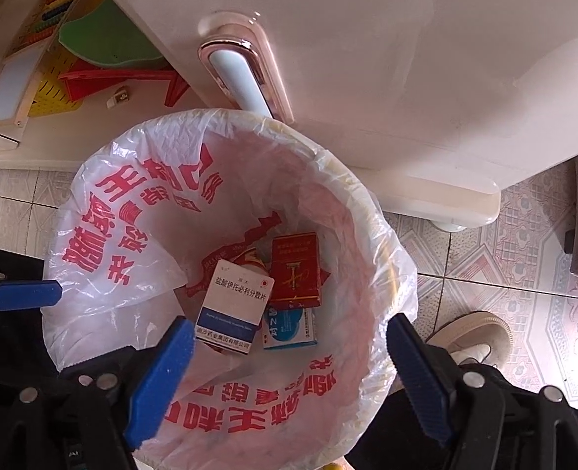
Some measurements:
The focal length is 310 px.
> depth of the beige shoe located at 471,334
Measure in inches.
12.3
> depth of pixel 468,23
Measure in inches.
3.1
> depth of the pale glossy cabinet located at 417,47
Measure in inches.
4.0
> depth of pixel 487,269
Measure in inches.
14.2
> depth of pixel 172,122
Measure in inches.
6.8
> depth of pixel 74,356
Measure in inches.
7.2
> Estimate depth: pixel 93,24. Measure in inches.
10.4
